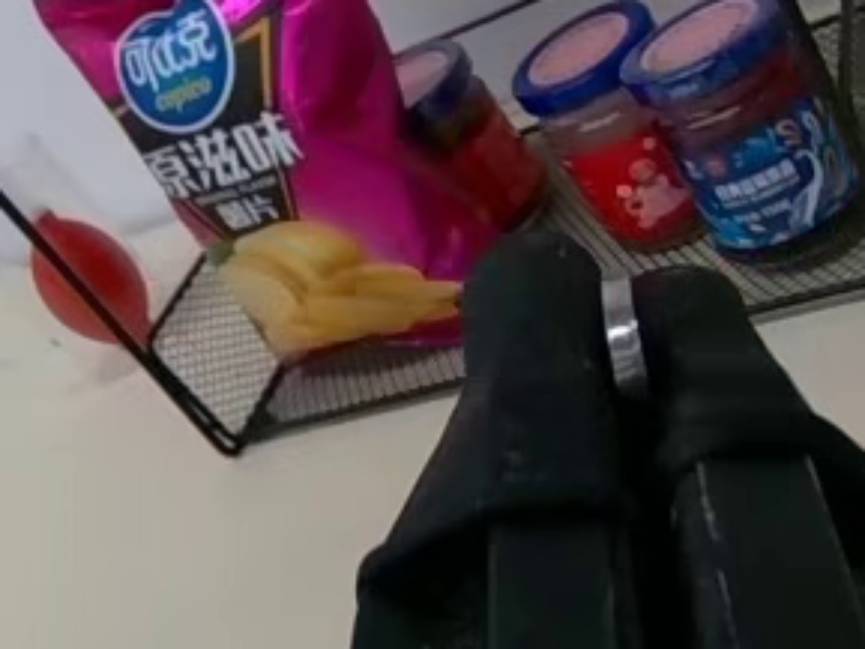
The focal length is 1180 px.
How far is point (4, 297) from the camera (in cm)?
62.3
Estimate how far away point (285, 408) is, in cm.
51.3
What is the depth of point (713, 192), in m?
0.39
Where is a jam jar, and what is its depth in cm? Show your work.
Location: (722, 76)
Edge pixels: (683, 12), (814, 244)
Size in pixels = sqrt((814 - 683)^2 + (244 - 12)^2) = 266 px
Real size: about 9.0 cm
Depth = focal length * real size / size in pixels = 1180 * 9.0 / 266 = 39.9 cm
